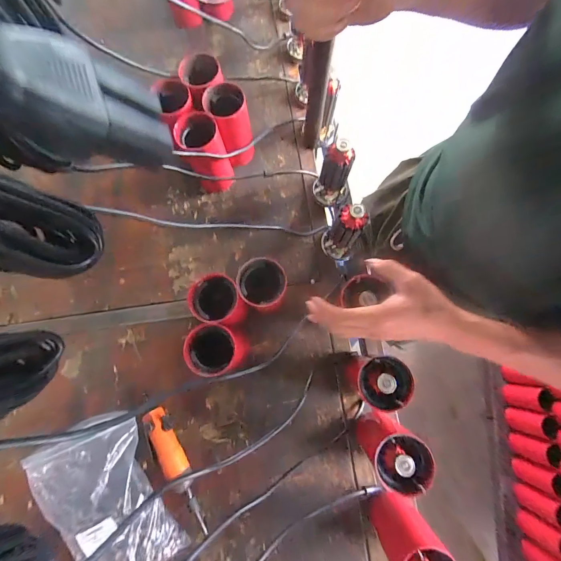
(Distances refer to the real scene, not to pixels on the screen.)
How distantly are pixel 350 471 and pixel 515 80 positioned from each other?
24.23 inches

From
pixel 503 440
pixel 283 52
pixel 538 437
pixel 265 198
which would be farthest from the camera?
pixel 503 440

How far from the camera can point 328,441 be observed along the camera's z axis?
0.545 m

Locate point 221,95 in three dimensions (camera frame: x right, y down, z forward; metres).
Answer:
(-0.112, -0.351, 0.575)

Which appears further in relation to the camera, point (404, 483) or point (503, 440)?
point (503, 440)

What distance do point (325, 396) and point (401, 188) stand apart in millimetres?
427

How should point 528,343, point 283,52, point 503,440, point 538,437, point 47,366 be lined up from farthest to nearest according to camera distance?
point 503,440, point 283,52, point 538,437, point 528,343, point 47,366

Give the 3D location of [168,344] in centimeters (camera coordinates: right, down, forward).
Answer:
(-22.7, 12.8, 61.0)

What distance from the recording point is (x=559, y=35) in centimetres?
25.5

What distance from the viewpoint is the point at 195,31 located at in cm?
79.6

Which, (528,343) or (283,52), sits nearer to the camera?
(528,343)

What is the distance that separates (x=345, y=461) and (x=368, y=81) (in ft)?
2.854

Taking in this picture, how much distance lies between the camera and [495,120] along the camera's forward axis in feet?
1.092

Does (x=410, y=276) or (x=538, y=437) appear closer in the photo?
(x=410, y=276)

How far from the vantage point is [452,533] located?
4.417ft

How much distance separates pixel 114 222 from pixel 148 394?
1.192ft

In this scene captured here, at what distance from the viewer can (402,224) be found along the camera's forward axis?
558 mm

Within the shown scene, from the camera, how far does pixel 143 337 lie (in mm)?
603

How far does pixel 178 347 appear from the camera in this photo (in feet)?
2.003

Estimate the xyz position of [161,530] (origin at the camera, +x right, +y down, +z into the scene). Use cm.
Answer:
(-19.5, 40.9, 49.4)

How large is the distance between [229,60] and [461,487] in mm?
1744

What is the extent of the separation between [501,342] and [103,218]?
71.1 centimetres

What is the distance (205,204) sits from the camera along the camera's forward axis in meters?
0.669
